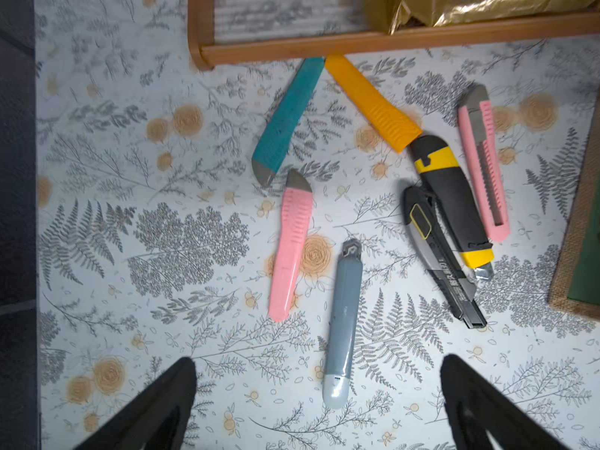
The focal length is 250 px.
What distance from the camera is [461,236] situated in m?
0.256

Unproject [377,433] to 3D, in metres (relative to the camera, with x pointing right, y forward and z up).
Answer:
(0.086, 0.273, -0.214)

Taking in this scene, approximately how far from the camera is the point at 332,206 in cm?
29.2

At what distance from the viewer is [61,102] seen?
1.148 feet

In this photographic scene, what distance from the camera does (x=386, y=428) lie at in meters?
0.272

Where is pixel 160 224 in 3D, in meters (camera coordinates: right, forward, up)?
(-0.169, 0.322, 0.001)

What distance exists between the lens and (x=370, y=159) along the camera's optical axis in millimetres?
288

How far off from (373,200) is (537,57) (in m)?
0.235

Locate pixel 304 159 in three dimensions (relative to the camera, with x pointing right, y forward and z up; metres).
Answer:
(0.007, 0.300, 0.072)

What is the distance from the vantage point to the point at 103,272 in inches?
12.96

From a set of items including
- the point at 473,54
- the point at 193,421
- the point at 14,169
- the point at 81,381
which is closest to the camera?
the point at 473,54

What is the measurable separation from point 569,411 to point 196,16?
55.7 cm

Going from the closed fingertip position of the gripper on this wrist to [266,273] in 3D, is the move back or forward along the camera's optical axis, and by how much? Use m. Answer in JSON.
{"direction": "forward", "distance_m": 0.205}

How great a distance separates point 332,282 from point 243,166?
0.167m

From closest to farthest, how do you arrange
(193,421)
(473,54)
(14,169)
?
(473,54)
(193,421)
(14,169)

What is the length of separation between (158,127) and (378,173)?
0.911 ft

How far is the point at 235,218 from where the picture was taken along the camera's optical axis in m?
0.308

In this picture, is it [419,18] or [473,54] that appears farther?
[473,54]

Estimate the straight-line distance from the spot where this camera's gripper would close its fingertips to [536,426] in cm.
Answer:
6.4

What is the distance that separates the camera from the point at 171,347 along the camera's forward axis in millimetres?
311

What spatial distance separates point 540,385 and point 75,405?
1.740 ft

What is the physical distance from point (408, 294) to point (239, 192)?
224 millimetres

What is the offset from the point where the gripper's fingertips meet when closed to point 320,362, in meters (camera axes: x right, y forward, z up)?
(0.018, 0.191, -0.096)

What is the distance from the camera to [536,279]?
254mm

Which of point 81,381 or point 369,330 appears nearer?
point 369,330

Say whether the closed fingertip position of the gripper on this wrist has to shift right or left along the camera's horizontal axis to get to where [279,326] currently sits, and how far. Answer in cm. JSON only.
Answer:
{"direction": "left", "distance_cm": 2.9}

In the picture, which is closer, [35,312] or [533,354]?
[533,354]
